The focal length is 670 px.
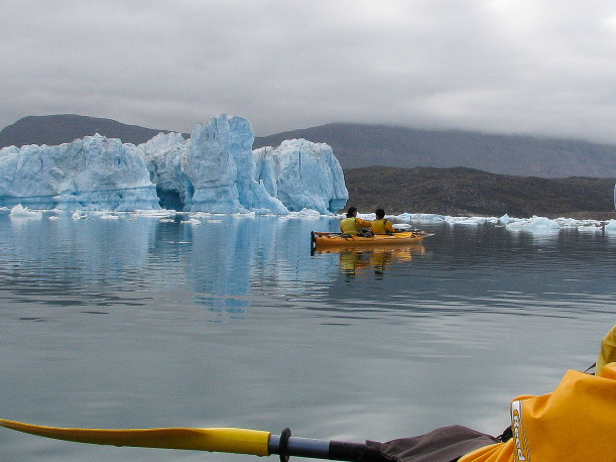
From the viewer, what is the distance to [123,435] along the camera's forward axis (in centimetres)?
238

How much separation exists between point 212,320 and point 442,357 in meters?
2.47

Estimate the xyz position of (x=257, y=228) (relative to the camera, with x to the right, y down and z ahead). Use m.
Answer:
(-2.02, -0.12, 27.81)

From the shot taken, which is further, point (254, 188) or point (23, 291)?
point (254, 188)

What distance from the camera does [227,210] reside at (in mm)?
38195

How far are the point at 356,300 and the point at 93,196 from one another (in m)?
31.8

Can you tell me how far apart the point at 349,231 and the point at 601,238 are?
1351cm

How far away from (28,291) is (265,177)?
33995mm

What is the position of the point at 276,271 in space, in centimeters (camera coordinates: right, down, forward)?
(-50, 67, 1124)

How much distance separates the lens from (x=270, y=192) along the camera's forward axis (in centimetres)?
4258

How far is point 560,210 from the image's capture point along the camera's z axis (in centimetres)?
7488

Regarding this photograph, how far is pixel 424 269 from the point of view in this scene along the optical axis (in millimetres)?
11788

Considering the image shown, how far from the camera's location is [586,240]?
75.2ft

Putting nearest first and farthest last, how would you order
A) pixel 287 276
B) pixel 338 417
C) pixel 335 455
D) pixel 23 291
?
pixel 335 455, pixel 338 417, pixel 23 291, pixel 287 276

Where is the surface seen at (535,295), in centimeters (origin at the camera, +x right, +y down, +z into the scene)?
(293, 83, 844)

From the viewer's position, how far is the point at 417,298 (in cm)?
815

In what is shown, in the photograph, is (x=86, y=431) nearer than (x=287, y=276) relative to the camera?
Yes

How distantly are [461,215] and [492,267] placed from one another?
56213 mm

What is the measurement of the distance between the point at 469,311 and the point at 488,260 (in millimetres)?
6824

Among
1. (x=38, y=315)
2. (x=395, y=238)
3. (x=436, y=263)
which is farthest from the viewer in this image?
(x=395, y=238)

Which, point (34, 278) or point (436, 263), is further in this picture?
point (436, 263)

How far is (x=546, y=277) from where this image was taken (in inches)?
412

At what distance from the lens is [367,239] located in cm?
1604
